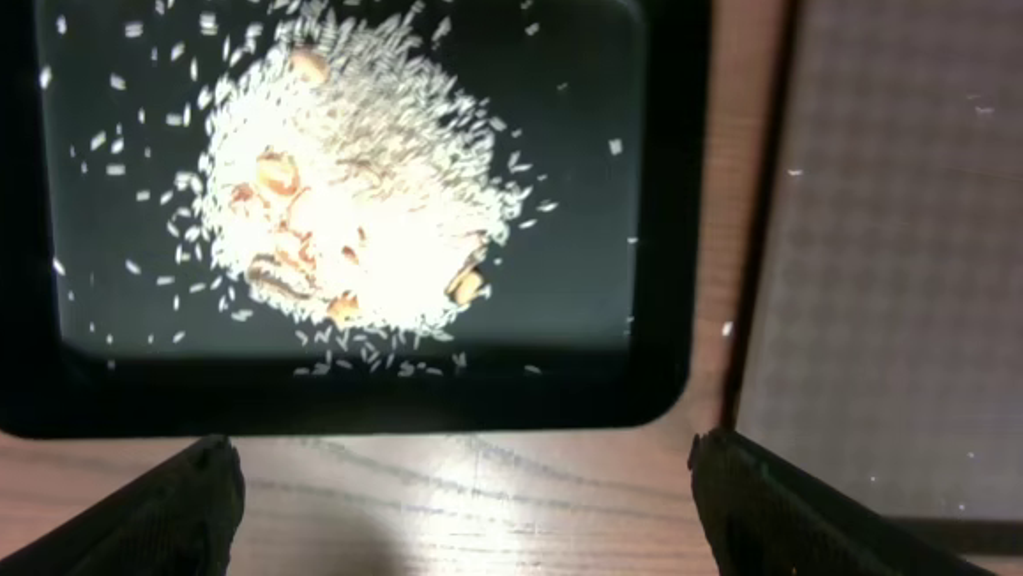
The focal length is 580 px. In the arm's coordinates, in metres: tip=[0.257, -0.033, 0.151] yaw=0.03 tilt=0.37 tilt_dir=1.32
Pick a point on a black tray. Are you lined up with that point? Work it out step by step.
Black tray: at (46, 389)
Going straight down, the gripper lands at: (422, 299)
Error right in the image ~ -0.153 m
Error up in the image ~ -0.034 m
Image right, in the arm's axes = (cos(yaw), sin(yaw)) = (cos(0.03), sin(0.03)) = (1.000, 0.030)
Image up, in the arm's axes = (-sin(yaw), cos(yaw)) = (-0.030, 1.000)
Move = error right * image right + error up * image up = -0.153 * (1.000, 0.030) + (-0.034) * (-0.030, 1.000) = (-0.152, -0.039) m
New position = tip + move = (0.257, -0.033) + (-0.152, -0.039) = (0.105, -0.072) m
Distance to move = sqrt((-0.152)**2 + (-0.039)**2) = 0.157 m
Lined up (within 0.02 m)? 0.157 >= 0.02, so no
